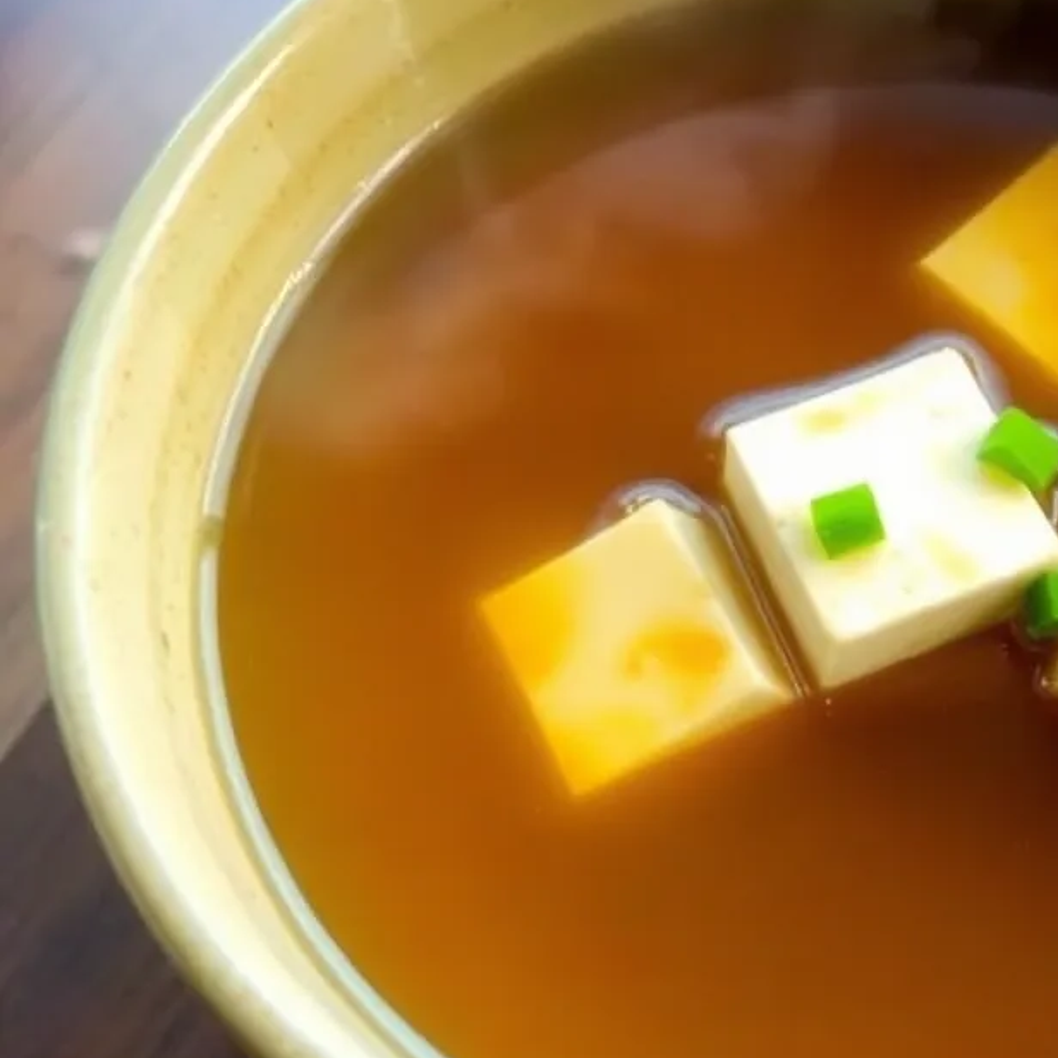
Prompt: Please work out how wide the yellow tofu piece located at (636, 643) is. (in centimetres) Return JSON.
Response: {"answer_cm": 1.9}

Prompt: What's the minimum gripper opening that fits around the white tofu cube located at (919, 512) in centimetres? Return JSON.
Response: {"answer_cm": 2.1}

Prompt: depth from camera for the yellow tofu piece located at (636, 643)
(in centimetres) Return JSON.
Response: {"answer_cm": 24.4}

Prompt: Camera-to-white tofu cube located at (919, 512) range in centimetres? Return JSON.
Response: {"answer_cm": 24.4}

